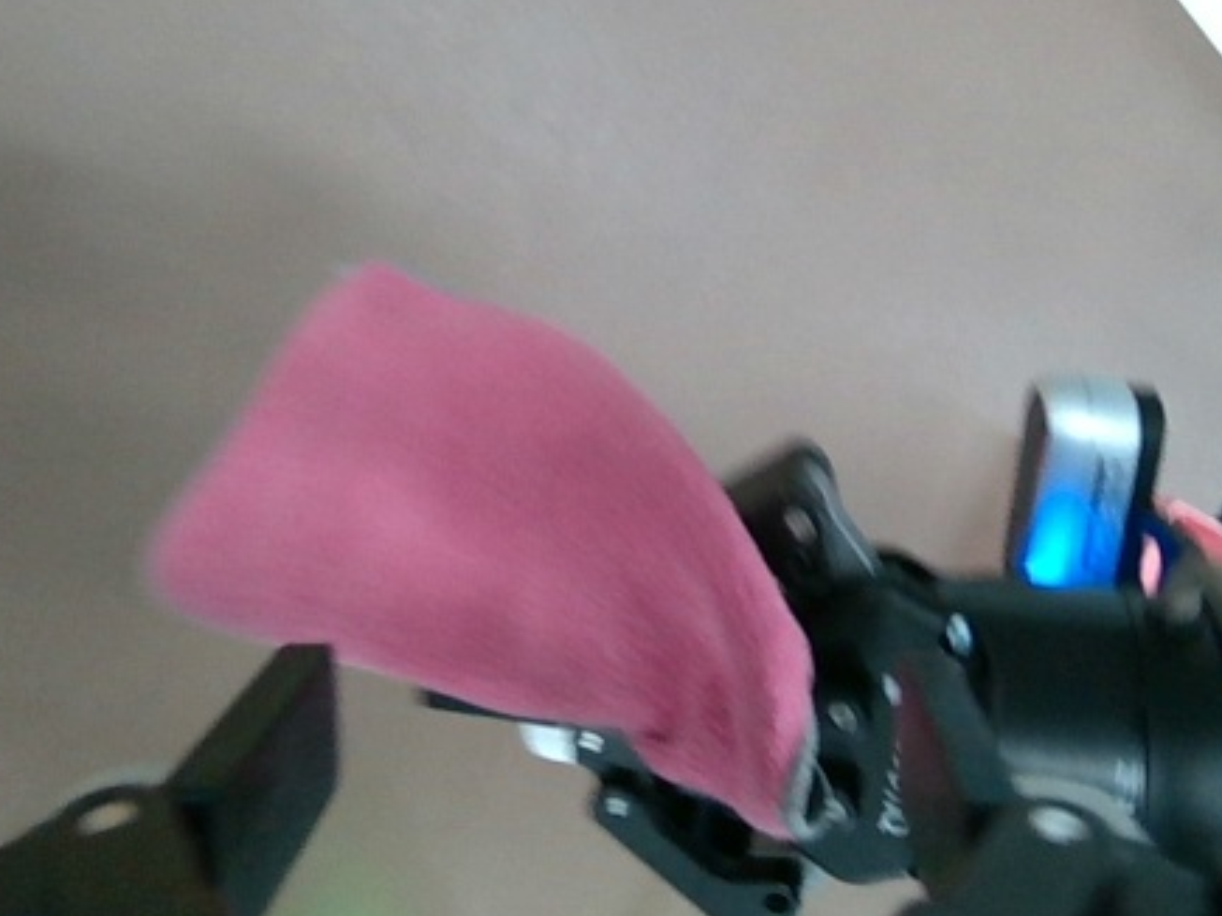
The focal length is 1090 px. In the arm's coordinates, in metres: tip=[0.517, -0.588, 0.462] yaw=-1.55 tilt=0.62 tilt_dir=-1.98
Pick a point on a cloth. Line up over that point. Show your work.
Cloth: pixel (481, 526)
Going straight down, the gripper lands at: (529, 625)
Error right in the image ≈ -0.002 m
Error up in the image ≈ 0.013 m
Image right, in the arm's axes = (cos(yaw), sin(yaw)) = (cos(-1.55), sin(-1.55)) = (0.021, -1.000)
Image up, in the arm's axes = (-sin(yaw), cos(yaw)) = (1.000, 0.021)
Move = error right × image right + error up × image up = -0.002 × (0.021, -1.000) + 0.013 × (1.000, 0.021) = (0.013, 0.002) m
Target = tip + move = (0.517, -0.588) + (0.013, 0.002) = (0.530, -0.586) m
Distance to move = √(0.013² + 0.002²) = 0.013 m
Lined up before the move (within 0.02 m)? 0.013 < 0.02, so yes
